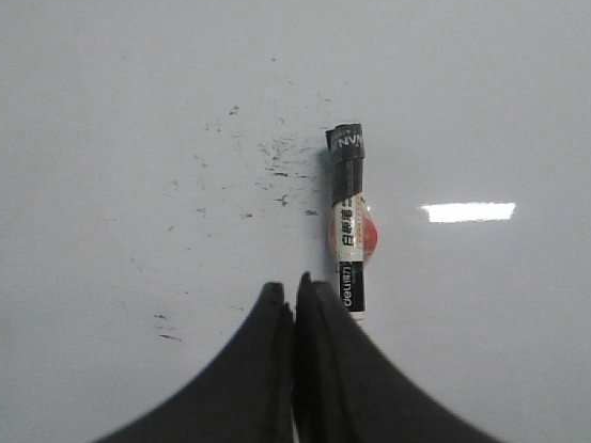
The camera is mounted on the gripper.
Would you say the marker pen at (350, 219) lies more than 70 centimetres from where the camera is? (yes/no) No.
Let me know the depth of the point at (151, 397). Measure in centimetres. 32.9 centimetres.
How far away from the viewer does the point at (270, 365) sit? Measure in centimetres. 8.5 centimetres.
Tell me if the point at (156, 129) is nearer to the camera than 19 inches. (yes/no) Yes.
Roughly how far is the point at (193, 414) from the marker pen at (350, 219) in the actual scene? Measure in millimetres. 237 millimetres.
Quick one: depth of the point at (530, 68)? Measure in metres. 0.330 metres.
